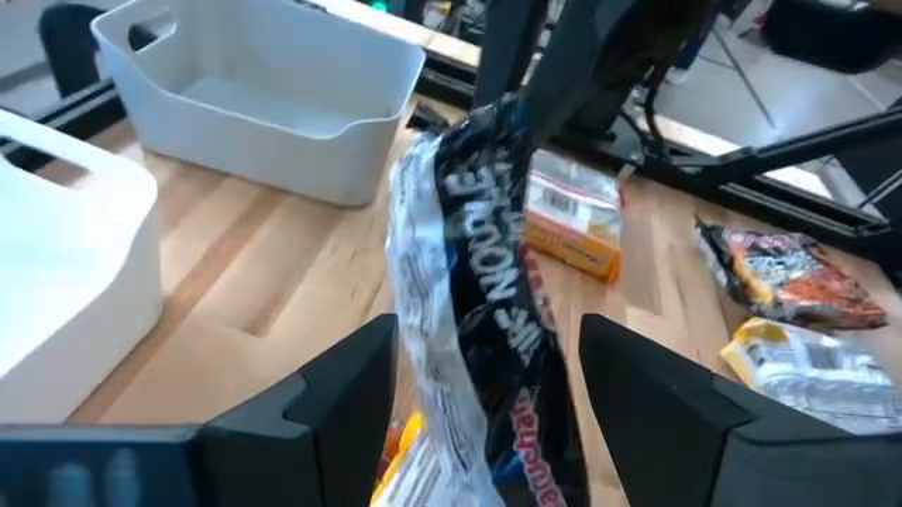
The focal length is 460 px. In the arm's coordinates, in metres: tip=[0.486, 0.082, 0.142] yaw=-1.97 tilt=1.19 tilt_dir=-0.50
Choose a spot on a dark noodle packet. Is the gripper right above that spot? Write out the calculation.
Dark noodle packet: pixel (486, 283)
Spot straight below the gripper: (496, 336)
Error right in the image ≈ -0.007 m
Error up in the image ≈ 0.003 m
Image right, in the arm's axes = (cos(yaw), sin(yaw)) = (cos(-1.97), sin(-1.97)) = (-0.389, -0.921)
Image up, in the arm's axes = (-sin(yaw), cos(yaw)) = (0.921, -0.389)
Move = error right × image right + error up × image up = -0.007 × (-0.389, -0.921) + 0.003 × (0.921, -0.389) = (0.005, 0.005) m
Target = tip + move = (0.486, 0.082) + (0.005, 0.005) = (0.491, 0.087) m
Distance to move = √(0.005² + 0.005²) = 0.007 m
Lined up (within 0.02 m)? 0.007 < 0.02, so yes
